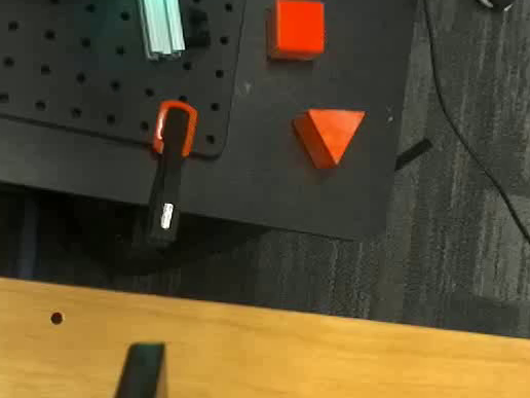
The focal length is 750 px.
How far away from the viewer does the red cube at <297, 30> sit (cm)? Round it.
~57cm
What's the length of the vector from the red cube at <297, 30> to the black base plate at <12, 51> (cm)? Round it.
~21cm
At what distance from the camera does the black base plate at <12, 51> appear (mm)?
~530mm
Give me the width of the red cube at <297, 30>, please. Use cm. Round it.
~4cm
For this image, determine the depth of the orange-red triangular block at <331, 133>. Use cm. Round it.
~57cm
